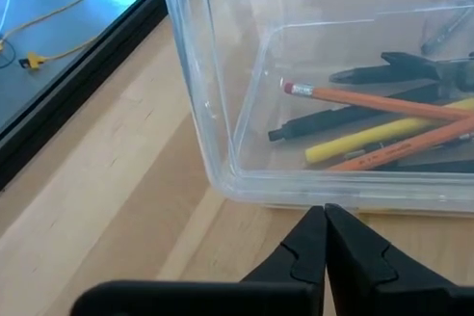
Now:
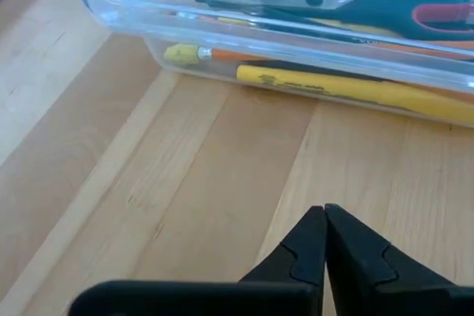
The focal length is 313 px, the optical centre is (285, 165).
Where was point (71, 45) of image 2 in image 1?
[159, 121]
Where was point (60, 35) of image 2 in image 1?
[150, 112]
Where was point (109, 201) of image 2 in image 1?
[195, 266]
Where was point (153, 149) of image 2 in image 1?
[233, 216]
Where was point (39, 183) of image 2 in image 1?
[136, 247]
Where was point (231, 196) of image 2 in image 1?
hidden
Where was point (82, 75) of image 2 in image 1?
[169, 147]
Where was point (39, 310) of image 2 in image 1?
out of view
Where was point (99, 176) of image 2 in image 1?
[186, 242]
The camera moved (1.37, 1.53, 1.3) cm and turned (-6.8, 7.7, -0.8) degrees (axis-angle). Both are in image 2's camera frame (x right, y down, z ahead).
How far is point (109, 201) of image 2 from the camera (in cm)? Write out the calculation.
Same point in image 1: (195, 266)
Lens distortion: small
Corrected for the turn = (195, 266) rotated by (6.8, -7.7, 0.8) degrees = (150, 229)
Parallax in x = 150 - 109 = 41 px
Pixels from centre = 150 - 285 = -135 px
Depth = (focal length × move right - pixels from centre × move ahead) / parallax = (313 × 1.37 - (-135) × 1.3) / 41 = (428.81 - (-175.5)) / 41 = 604.31 / 41 = 14.7 cm
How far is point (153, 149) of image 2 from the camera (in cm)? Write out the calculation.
Same point in image 1: (233, 216)
Lens distortion: small
Corrected for the turn = (233, 216) rotated by (6.8, -7.7, 0.8) degrees = (189, 178)
Parallax in x = 189 - 153 = 36 px
Pixels from centre = 189 - 285 = -96 px
Depth = (focal length × move right - pixels from centre × move ahead) / parallax = (313 × 1.37 - (-96) × 1.3) / 36 = (428.81 - (-124.8)) / 36 = 553.61 / 36 = 15.4 cm
